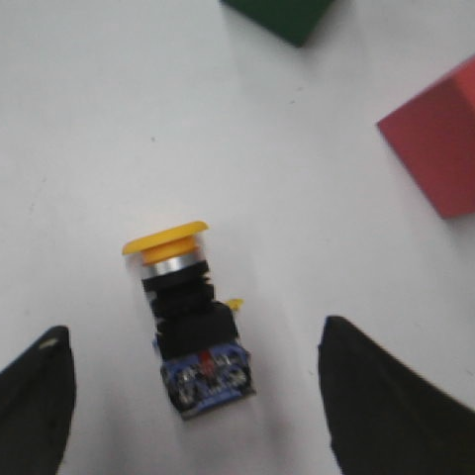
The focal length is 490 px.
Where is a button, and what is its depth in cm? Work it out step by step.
Pixel: (187, 317)
Endpoints: (167, 228), (222, 404)
Size in the image = √((222 − 167)² + (404 − 228)²) = 184 px
Real size ≈ 7.6 cm
Distance from the camera = focal length × real size ÷ size in the image = 490 × 7.6 ÷ 184 = 20.2 cm
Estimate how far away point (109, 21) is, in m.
0.236
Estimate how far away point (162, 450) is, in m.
0.221
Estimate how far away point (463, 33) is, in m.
0.256
